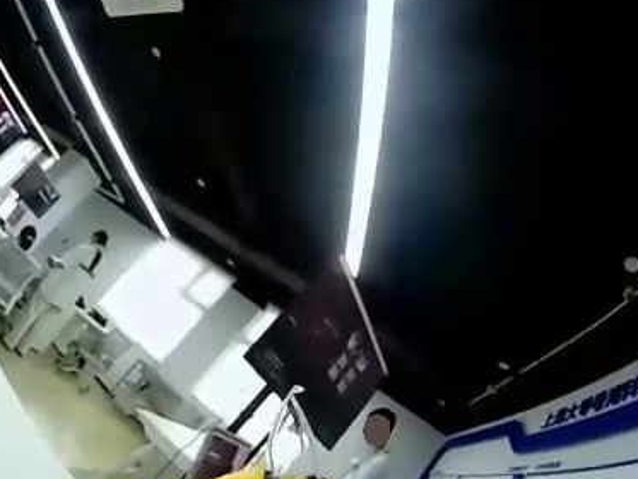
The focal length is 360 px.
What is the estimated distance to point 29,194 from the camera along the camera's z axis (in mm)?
2662

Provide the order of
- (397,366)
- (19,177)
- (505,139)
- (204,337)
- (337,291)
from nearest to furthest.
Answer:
(337,291) < (505,139) < (19,177) < (397,366) < (204,337)

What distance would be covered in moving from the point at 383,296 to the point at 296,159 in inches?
59.18

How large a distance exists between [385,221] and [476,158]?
3.228ft

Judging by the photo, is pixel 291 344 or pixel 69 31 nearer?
pixel 291 344

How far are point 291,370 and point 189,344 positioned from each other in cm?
437.9

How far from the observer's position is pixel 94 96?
335.1 centimetres

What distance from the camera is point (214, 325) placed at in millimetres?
4920

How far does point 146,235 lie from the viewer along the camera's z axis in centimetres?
570.6

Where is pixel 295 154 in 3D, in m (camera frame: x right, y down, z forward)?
(-0.180, -0.689, 2.879)

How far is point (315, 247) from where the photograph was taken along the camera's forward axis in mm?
3650

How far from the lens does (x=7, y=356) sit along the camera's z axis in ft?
7.313

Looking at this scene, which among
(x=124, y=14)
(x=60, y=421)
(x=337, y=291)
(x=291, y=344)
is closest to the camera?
(x=291, y=344)

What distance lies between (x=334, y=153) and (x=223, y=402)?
346.0 cm

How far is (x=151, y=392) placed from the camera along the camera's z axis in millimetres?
4122

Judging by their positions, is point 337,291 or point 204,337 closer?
point 337,291

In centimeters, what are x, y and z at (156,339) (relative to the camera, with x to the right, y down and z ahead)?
(-231.1, 138.2, 464.4)

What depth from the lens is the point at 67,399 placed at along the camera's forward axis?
8.928ft

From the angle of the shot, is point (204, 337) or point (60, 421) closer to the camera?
point (60, 421)

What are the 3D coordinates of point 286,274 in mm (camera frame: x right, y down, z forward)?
(-393, 423, 4365)

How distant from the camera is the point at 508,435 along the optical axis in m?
2.442

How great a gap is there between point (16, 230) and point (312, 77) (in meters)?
3.074

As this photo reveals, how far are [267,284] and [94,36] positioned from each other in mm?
3799
